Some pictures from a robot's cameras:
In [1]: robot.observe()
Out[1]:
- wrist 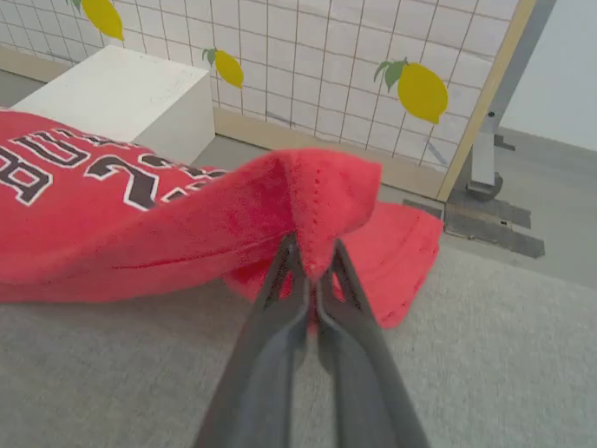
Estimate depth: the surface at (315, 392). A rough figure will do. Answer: About 0.18 m.
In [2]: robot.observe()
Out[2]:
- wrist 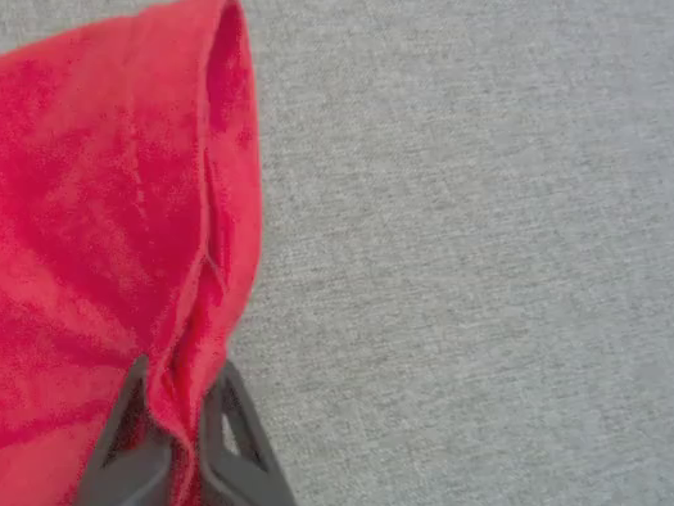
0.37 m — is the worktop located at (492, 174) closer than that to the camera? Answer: Yes
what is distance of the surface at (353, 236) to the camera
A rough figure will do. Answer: 0.18 m.
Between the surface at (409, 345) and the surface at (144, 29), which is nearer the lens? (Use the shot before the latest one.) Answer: Should be the surface at (409, 345).
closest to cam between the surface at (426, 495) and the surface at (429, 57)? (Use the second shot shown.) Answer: The surface at (426, 495) is closer.
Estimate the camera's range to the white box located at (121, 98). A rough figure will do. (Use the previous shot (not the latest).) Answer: Looks like 0.70 m.
